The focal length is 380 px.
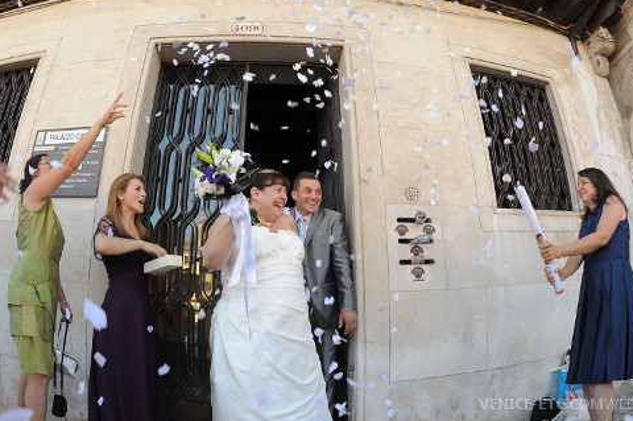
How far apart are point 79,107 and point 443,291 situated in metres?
3.69

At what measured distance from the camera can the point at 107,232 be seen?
8.31 feet

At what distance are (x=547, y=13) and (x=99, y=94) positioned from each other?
15.8 feet

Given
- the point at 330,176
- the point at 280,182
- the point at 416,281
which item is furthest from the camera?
the point at 330,176

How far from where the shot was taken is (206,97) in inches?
149

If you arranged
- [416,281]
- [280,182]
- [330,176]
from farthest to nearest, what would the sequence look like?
[330,176] → [416,281] → [280,182]

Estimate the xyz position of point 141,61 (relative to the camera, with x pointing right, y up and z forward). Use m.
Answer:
(-1.68, 1.42, 3.54)

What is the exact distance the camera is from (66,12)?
12.7 feet

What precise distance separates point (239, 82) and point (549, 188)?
332cm

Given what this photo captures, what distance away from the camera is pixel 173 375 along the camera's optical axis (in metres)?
3.31

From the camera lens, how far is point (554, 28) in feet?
14.4

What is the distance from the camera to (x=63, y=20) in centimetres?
384

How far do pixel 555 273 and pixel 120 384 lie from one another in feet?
9.81

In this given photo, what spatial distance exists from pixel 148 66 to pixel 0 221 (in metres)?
1.97

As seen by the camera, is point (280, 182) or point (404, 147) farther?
point (404, 147)

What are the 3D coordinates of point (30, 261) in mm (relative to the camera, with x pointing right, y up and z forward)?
(-1963, -353, 2481)

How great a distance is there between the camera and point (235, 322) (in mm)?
2435

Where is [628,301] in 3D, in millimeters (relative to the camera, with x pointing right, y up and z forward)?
(2070, -609, 2666)

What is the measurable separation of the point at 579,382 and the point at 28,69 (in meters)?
5.70

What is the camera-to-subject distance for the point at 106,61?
11.7 ft

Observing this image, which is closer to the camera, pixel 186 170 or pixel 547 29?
pixel 186 170

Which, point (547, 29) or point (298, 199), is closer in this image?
point (298, 199)

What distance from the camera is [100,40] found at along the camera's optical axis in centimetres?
366
